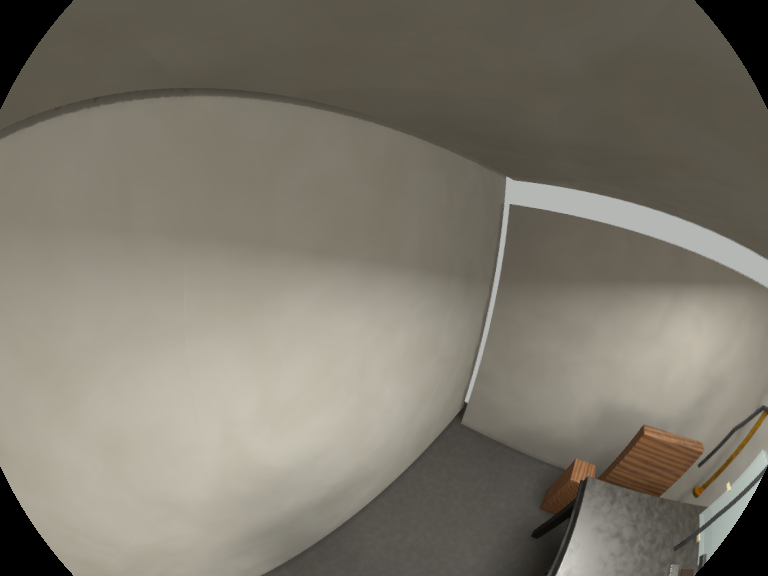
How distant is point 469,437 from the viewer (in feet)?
6.88

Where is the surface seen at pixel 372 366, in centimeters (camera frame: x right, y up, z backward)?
(-4.6, -31.7, -99.7)

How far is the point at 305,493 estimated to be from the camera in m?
0.88

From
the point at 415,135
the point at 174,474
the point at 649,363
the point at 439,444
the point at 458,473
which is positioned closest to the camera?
the point at 174,474

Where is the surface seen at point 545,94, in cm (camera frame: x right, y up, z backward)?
(29.5, 35.3, -30.4)

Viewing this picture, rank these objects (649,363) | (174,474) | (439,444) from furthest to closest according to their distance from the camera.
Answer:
(439,444) → (649,363) → (174,474)

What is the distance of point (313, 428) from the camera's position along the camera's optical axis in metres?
0.82

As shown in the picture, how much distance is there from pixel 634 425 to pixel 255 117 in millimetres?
2733

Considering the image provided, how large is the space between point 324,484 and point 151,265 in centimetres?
120.0

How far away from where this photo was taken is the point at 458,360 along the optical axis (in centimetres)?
182.4

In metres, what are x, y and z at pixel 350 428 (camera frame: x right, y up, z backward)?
(-0.148, -0.619, -1.003)

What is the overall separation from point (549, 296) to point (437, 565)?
204.5cm

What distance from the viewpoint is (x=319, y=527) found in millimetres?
1066

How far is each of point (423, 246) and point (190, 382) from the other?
3.105 ft

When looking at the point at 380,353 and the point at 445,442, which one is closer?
the point at 380,353

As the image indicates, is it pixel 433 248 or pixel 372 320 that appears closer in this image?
pixel 372 320

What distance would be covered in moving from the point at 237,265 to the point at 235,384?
315 mm

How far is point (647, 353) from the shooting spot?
1.02 metres

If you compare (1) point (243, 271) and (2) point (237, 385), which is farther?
(2) point (237, 385)

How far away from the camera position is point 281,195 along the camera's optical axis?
1.773ft

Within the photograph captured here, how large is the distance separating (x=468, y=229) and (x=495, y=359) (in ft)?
3.78

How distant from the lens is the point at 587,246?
1250 millimetres

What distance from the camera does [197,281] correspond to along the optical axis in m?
0.44
